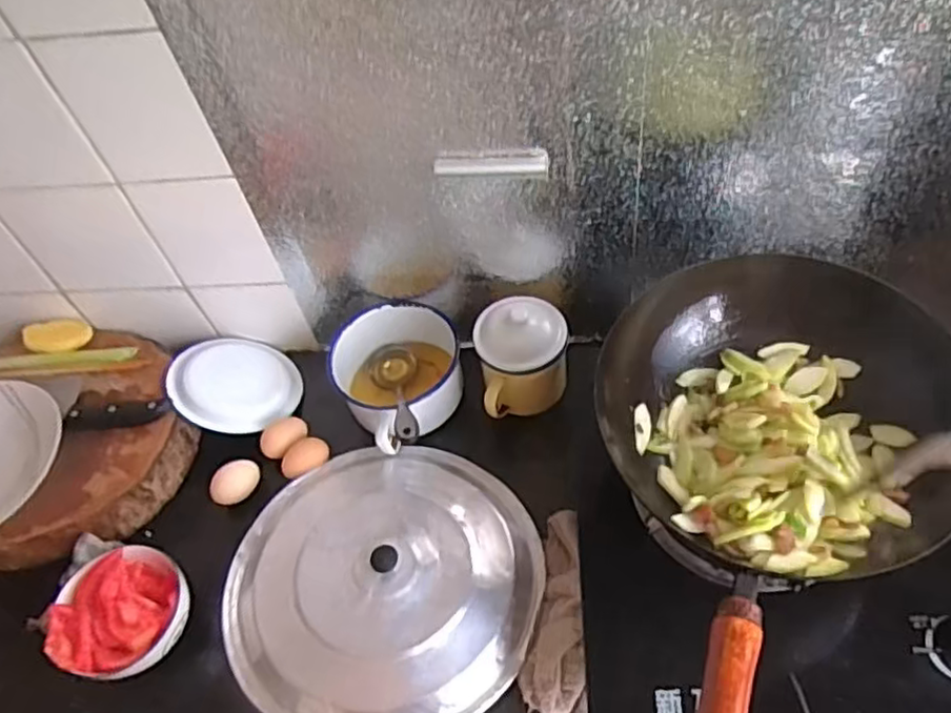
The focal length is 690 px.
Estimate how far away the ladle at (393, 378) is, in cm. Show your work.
Endpoints: (383, 347), (416, 441)
True size ≈ 10.9 cm
Apparent size = √((416 − 383)² + (441 − 347)²) = 100 px
Depth = focal length × true size / apparent size = 690 × 10.9 / 100 = 75.2 cm
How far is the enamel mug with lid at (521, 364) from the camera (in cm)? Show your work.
Endpoints: (521, 296), (521, 416)
True size ≈ 13.6 cm
Apparent size = 416 − 296 = 120 px
Depth = focal length × true size / apparent size = 690 × 13.6 / 120 = 78.2 cm
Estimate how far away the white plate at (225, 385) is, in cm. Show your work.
Endpoints: (164, 385), (303, 385)
True size ≈ 16.6 cm
Apparent size = 303 − 164 = 139 px
Depth = focal length × true size / apparent size = 690 × 16.6 / 139 = 82.4 cm
